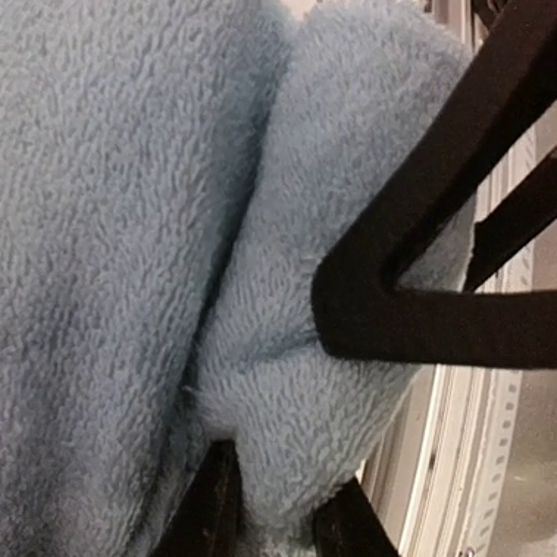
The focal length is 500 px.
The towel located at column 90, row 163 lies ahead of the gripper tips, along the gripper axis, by 1.2 cm.
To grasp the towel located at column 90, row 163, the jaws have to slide left.
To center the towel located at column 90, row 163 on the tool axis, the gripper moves 3.1 cm left and 6.0 cm up.
